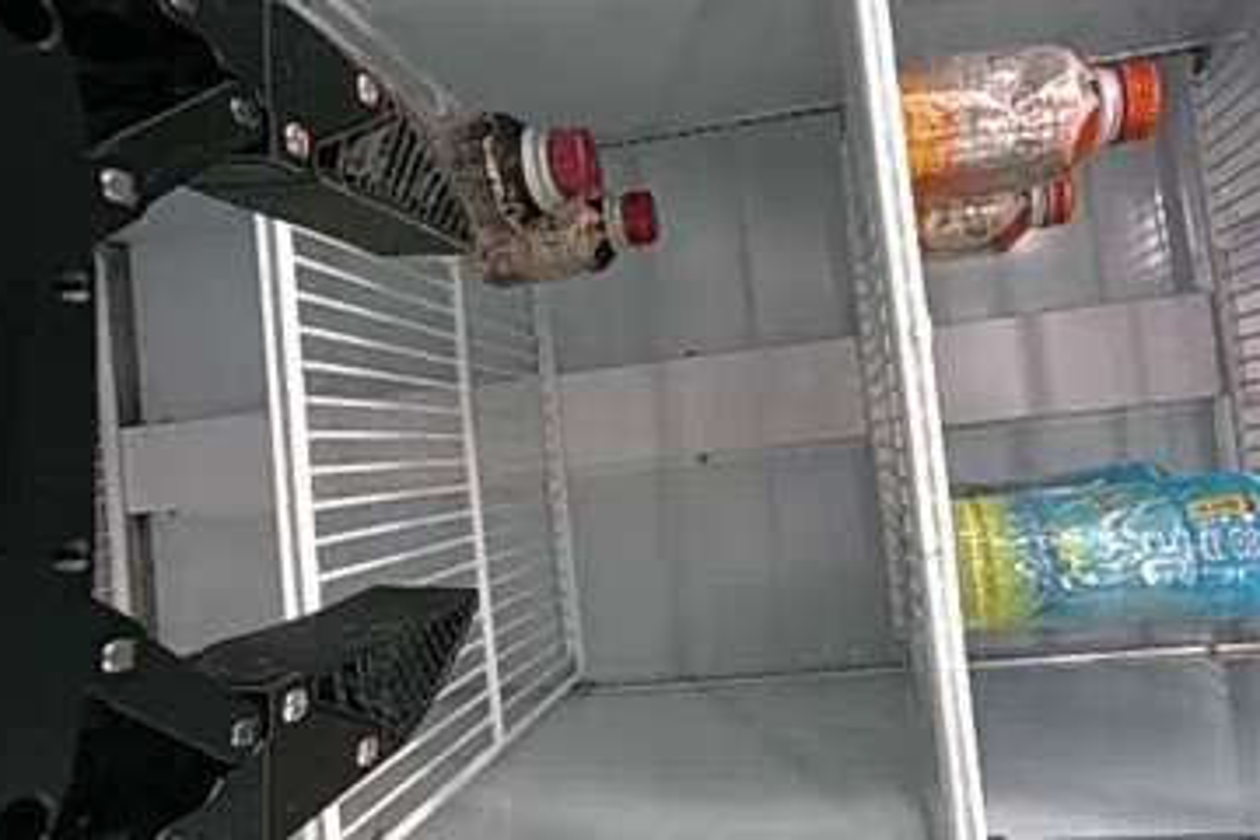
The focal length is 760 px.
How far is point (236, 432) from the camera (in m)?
0.73
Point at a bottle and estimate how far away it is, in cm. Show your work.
Pixel: (1013, 113)
Edges: (1027, 51), (1040, 179)
Size in pixels = √((1040 - 1027)² + (179 - 51)²) = 129 px
Physical size ≈ 5.9 cm
Depth = focal length × physical size / size in pixels = 760 × 5.9 / 129 = 34.8 cm
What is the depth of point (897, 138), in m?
0.31
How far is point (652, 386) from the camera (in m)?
0.66
